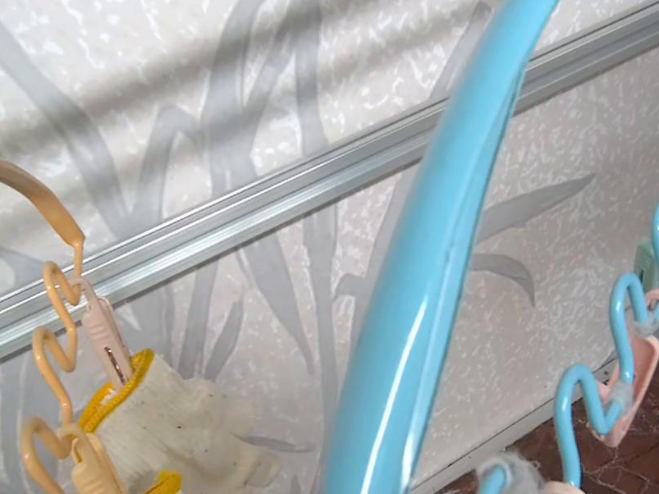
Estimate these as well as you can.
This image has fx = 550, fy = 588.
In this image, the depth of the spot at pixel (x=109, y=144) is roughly 0.403 metres.
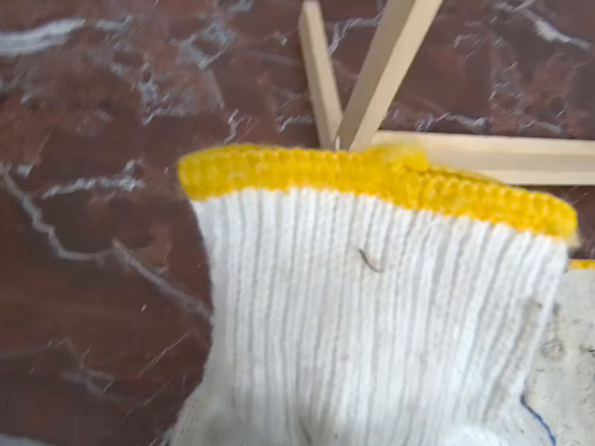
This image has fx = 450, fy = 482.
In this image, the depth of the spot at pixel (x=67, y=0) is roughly 0.335 metres.
